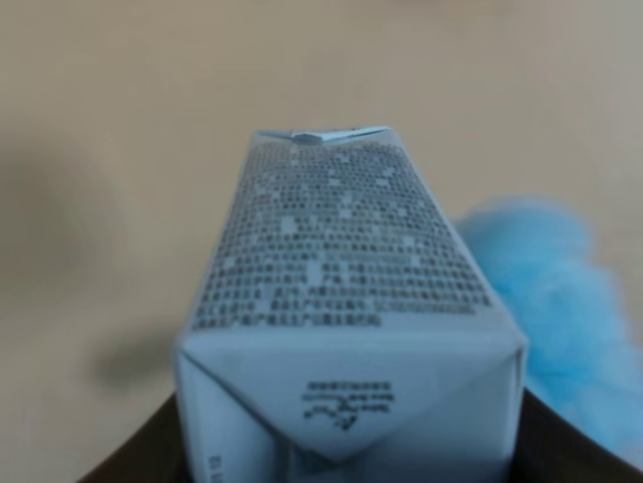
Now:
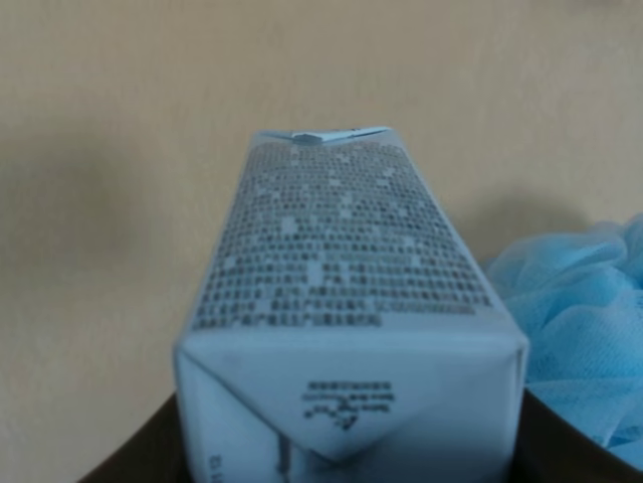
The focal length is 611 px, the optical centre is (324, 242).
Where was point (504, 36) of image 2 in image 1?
[343, 32]
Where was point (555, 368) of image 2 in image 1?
hidden
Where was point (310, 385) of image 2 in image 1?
moved
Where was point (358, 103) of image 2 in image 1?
[195, 103]
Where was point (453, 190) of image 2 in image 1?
hidden
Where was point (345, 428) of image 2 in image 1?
moved
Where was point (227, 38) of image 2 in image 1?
[40, 34]
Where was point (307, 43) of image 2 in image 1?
[134, 39]
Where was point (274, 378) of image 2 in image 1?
moved
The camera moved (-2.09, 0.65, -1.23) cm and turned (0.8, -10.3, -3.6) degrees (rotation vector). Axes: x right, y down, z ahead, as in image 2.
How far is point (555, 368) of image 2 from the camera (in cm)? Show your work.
Same point in image 1: hidden, so can't triangulate
Depth by eye ~ 22.7 cm
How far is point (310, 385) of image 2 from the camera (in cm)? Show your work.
Same point in image 1: it moved, so can't triangulate
Depth by eye ~ 6.8 cm
